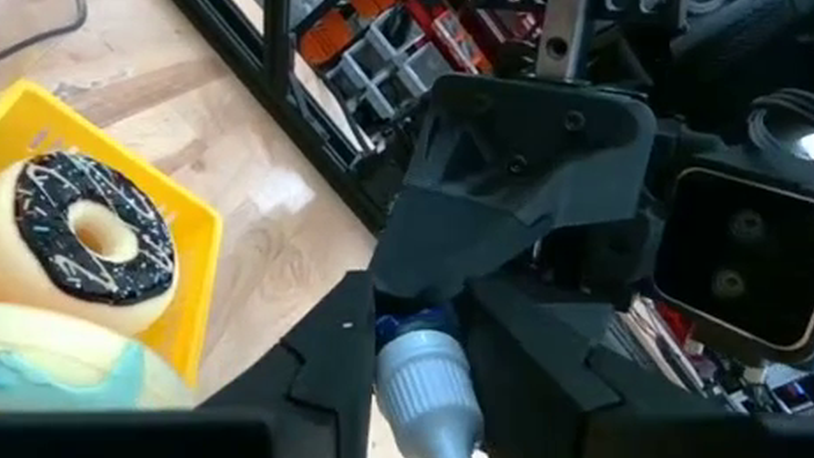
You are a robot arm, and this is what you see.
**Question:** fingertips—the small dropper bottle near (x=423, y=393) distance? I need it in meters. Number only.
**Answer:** 0.023

